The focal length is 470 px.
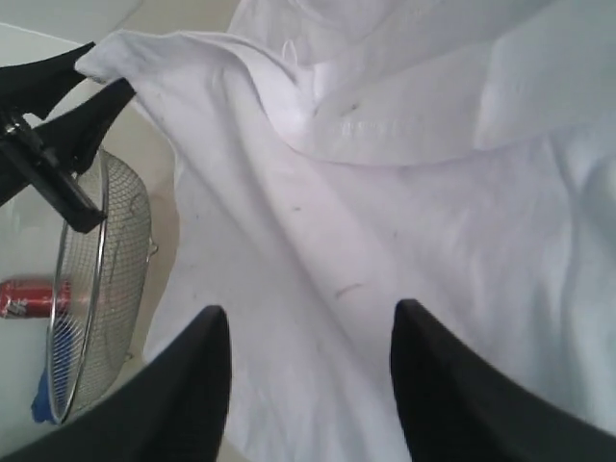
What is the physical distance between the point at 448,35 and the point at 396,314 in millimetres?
136

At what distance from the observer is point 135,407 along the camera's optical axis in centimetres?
7.3

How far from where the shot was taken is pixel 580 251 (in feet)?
0.46

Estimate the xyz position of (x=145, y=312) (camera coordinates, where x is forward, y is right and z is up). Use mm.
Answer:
(496, -167, -106)

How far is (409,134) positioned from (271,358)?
0.16 m

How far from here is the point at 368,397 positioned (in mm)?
218

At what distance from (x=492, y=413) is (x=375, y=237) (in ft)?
0.51

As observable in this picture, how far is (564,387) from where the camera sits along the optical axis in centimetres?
14.5

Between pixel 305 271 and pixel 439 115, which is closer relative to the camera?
pixel 439 115

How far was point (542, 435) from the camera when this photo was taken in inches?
2.50

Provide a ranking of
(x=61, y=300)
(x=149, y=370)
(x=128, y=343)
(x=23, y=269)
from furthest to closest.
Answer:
(x=23, y=269) → (x=61, y=300) → (x=128, y=343) → (x=149, y=370)

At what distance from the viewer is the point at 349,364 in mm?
230

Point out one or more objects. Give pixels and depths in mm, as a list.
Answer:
- basket [107, 290]: 456 mm
- red can [29, 297]: 817 mm

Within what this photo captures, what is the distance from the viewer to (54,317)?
0.66m

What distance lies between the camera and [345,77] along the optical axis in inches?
10.28

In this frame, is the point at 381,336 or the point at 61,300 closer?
the point at 381,336

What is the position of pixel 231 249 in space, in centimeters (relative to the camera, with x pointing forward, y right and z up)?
(34.0, -5.4, -2.8)

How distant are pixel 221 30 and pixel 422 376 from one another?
38.8cm
